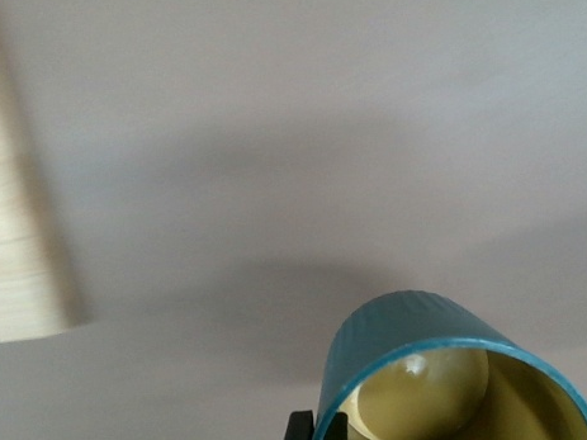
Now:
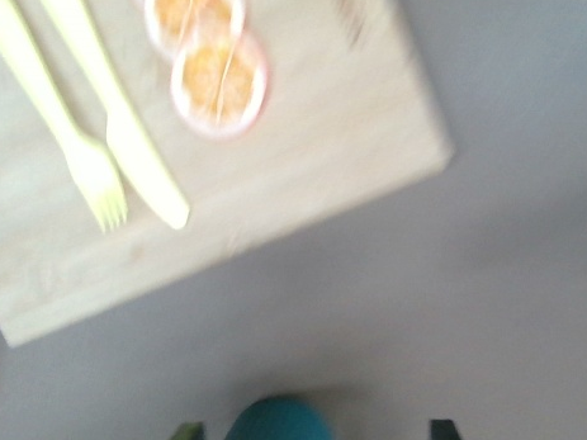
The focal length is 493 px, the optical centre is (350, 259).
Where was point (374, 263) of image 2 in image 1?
[1, 381]
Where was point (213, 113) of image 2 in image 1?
out of view
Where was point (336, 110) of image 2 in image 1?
out of view
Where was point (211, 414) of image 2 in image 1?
out of view
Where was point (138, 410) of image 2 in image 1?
out of view
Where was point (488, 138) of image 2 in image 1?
[113, 302]
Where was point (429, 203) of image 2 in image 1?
[54, 343]
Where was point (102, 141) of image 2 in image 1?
out of view
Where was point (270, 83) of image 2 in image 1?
out of view
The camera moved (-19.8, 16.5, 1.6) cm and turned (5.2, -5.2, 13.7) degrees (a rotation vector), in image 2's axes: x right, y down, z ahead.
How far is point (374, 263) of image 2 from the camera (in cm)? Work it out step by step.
Match in image 1: (1, 381)
Lens distortion: small
Without the rotation = (1, 381) rotated by (-5.2, 5.2, -13.7) degrees = (96, 494)
Disparity in x = 96 - 374 = -278 px
Pixels from centre = 96 - 350 = -254 px
Depth = (focal length · move right - pixels from centre · move ahead) / disparity = (493 · (-19.8) - (-254) · 1.6) / (-278) = (-9761.4 - (-406.4)) / (-278) = -9355 / (-278) = 33.7 cm
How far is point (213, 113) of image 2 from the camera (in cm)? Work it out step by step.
Match in image 1: out of view, so can't triangulate
Depth by eye ≈ 30.1 cm
